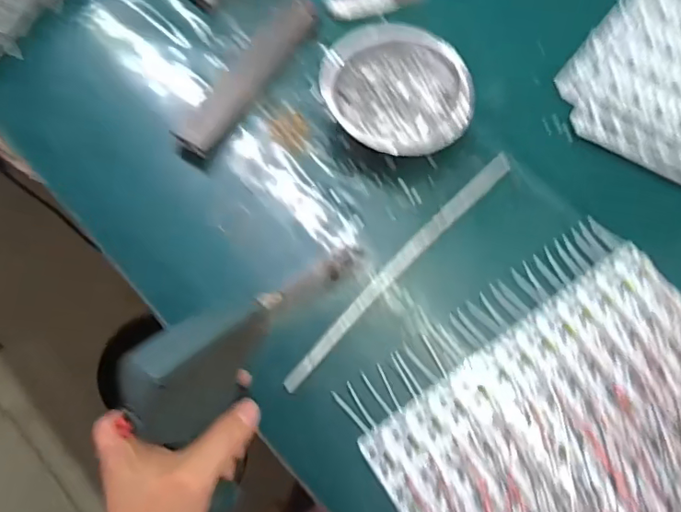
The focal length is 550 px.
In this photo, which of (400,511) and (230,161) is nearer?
(400,511)

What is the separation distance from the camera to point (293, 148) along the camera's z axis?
50.0 cm

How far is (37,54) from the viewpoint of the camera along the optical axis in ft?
1.766

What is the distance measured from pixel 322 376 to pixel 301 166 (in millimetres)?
190

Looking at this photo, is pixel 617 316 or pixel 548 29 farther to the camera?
pixel 548 29

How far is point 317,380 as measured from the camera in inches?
16.82

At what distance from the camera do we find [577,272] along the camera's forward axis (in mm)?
465

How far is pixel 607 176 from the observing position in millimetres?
504

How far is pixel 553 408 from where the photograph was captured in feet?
1.381

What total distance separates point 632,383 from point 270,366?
0.285 metres

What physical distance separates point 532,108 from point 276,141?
246 millimetres

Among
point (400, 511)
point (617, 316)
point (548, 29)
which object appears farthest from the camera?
point (548, 29)

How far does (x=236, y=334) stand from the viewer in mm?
316

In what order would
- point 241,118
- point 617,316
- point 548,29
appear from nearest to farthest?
1. point 617,316
2. point 241,118
3. point 548,29

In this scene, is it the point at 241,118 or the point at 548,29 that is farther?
the point at 548,29

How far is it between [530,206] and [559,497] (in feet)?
0.777

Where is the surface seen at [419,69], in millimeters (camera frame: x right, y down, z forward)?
(75, -178, 522)

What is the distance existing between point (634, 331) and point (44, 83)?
1.905 feet

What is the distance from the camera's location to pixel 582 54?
535 mm

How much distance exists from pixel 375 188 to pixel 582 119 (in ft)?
0.678

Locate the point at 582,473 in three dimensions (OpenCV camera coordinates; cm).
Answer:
(17.9, 16.1, 40.3)

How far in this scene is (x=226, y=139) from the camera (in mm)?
497

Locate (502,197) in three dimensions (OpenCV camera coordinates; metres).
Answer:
(0.145, -0.052, 0.488)
